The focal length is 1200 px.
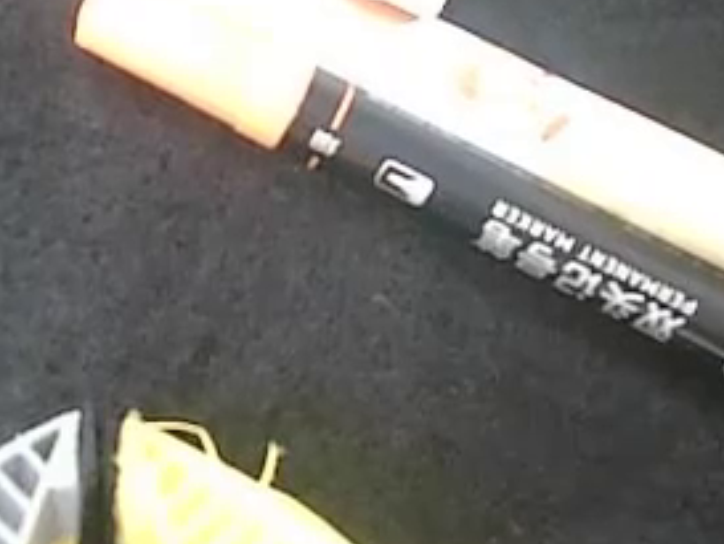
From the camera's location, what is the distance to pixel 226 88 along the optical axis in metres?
0.135

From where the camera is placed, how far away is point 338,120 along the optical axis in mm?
136

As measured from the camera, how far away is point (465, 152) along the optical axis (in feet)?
0.453

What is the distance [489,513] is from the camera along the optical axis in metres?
0.148

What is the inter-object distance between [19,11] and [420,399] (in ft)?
0.217

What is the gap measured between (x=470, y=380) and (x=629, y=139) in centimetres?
3.3

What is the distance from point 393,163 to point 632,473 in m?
0.047

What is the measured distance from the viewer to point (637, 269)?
5.58 inches

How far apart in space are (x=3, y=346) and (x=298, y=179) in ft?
0.132

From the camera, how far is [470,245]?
0.486 feet

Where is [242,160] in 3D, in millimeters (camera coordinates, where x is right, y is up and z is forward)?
(-14, 13, 143)

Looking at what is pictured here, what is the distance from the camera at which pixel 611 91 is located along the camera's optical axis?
153 mm

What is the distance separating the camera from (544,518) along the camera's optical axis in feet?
0.489

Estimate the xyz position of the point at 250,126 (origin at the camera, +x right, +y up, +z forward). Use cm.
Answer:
(-1.3, 1.7, 13.7)

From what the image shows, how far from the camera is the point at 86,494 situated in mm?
129

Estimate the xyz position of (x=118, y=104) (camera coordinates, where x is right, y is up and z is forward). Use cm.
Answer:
(-2.9, 2.0, 14.0)

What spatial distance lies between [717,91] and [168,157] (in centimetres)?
6.7

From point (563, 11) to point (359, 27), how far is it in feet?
0.095
